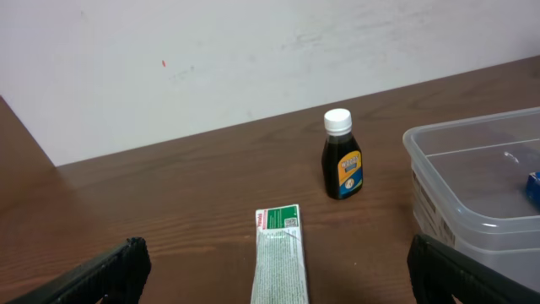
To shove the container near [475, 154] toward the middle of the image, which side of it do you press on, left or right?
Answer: right
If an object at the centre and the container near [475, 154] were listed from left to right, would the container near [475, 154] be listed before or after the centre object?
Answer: after
